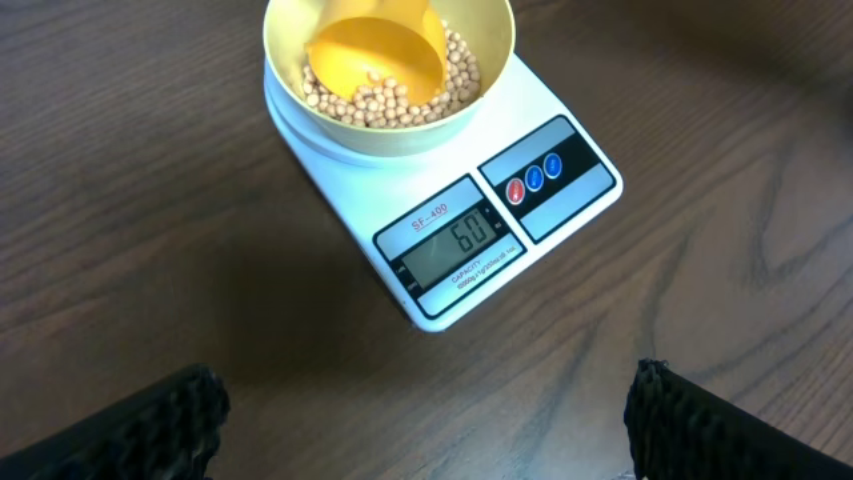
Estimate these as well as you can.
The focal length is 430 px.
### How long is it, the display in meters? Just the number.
0.051

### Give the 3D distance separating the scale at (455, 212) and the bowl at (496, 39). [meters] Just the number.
0.093

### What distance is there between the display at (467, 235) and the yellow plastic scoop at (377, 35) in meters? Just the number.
0.112

